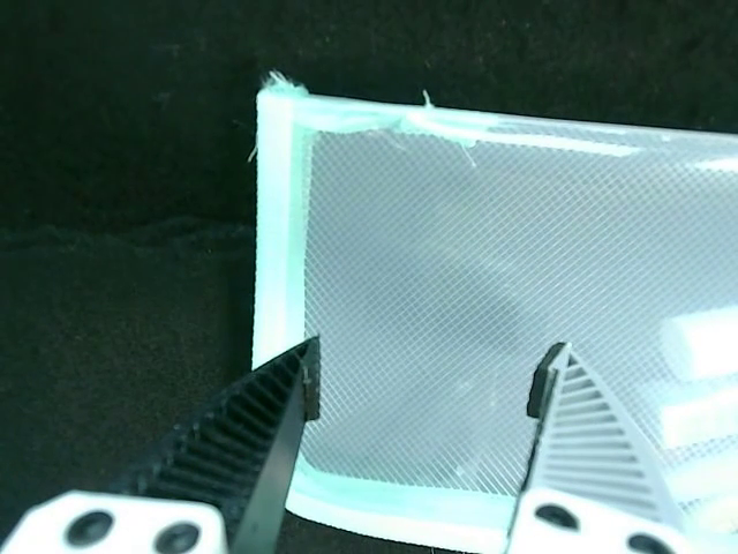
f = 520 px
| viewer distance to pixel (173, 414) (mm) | 178 |
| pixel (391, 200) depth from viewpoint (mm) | 163 |
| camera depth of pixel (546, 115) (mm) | 159 |
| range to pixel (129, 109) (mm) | 158 |
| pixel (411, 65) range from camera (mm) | 155 |
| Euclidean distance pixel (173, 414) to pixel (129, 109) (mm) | 100 |
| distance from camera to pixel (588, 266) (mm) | 166 |
